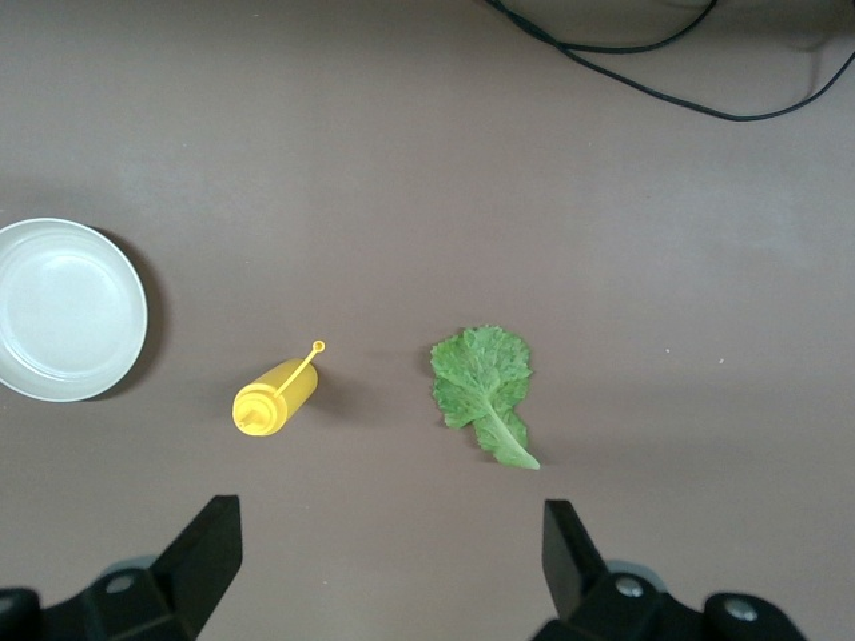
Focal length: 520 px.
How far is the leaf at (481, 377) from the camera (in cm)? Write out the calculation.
True span ~ 14.0 cm
Edge pixels: (478, 328), (487, 453)
Span in the image = sqrt((487 - 478)**2 + (453 - 328)**2) = 125 px
Depth = focal length * true span / span in the image = 520 * 14.0 / 125 = 58.2 cm
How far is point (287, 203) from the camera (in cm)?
56.6
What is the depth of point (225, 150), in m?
0.56
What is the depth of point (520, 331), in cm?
58.8
